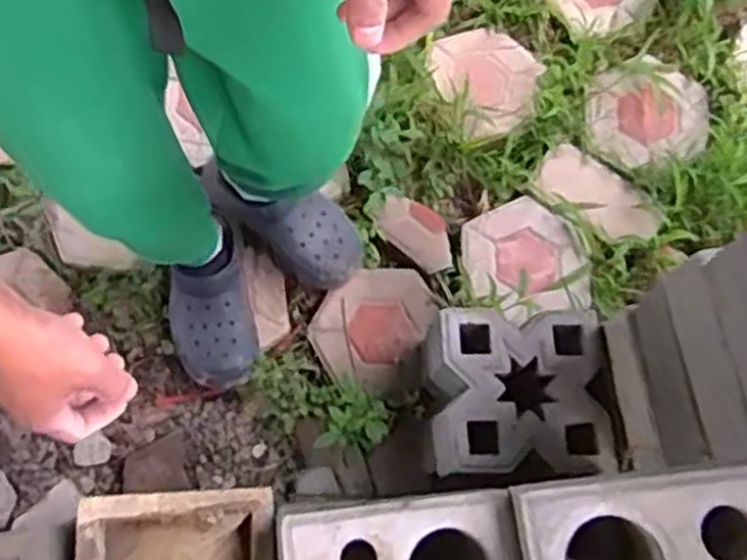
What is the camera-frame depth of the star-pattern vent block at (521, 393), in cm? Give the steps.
Edge pixels: (428, 422), (612, 422)
Actual size parallel to the image plane ≈ 23.2 cm
Size in the image = 612 - 428 = 184 px
Focal length ≈ 800 px
Distance = focal length × actual size / size in the image = 800 × 23.2 / 184 = 100.9 cm
